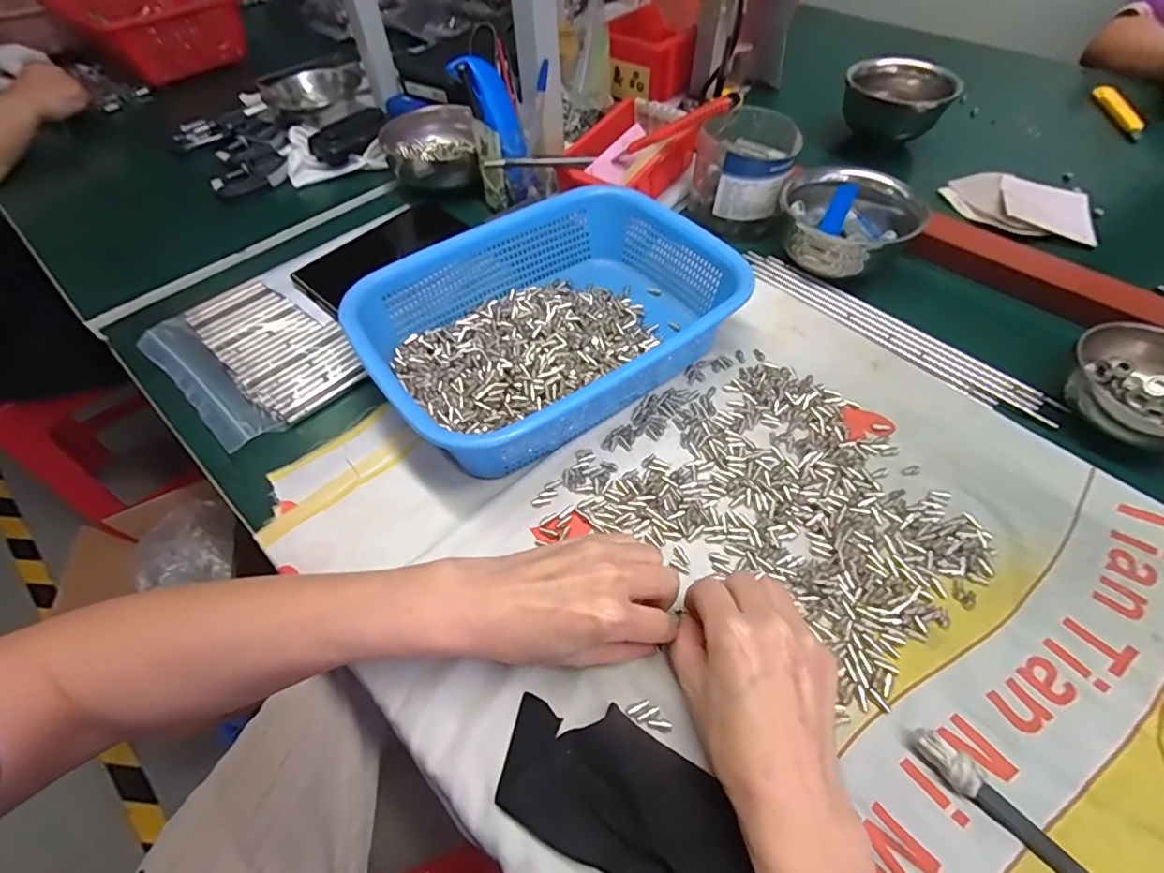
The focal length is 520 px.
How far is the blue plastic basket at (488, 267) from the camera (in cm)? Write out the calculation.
Opposite edges: (389, 402), (717, 238)
True span across the line of sight ≈ 30.2 cm
Span in pixels = √((717 - 389)² + (402 - 238)²) = 367 px
Distance = focal length × true span / span in pixels = 520 × 30.2 / 367 = 42.8 cm
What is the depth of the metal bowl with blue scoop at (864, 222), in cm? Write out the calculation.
Opposite edges: (780, 209), (929, 210)
True span across the line of sight ≈ 14.3 cm
Span in pixels = √((929 - 780)² + (210 - 209)²) = 149 px
Distance = focal length × true span / span in pixels = 520 × 14.3 / 149 = 49.9 cm
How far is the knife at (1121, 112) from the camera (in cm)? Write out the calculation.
Opposite edges: (1095, 87), (1139, 138)
True span across the line of sight ≈ 8.6 cm
Span in pixels = √((1139 - 1095)² + (138 - 87)²) = 67 px
Distance = focal length × true span / span in pixels = 520 × 8.6 / 67 = 66.7 cm
